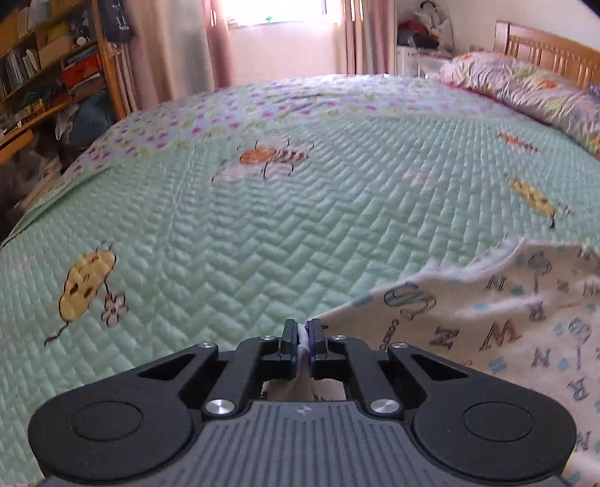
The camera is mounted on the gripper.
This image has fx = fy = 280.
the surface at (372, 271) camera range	0.219 m.
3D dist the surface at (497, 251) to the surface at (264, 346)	0.238 m.
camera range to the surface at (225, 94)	0.859 m.
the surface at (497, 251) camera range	0.223 m.
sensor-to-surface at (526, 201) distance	0.290 m.
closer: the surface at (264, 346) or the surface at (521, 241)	The surface at (264, 346).
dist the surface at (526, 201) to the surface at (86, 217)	0.616 m.
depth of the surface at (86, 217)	0.310 m.
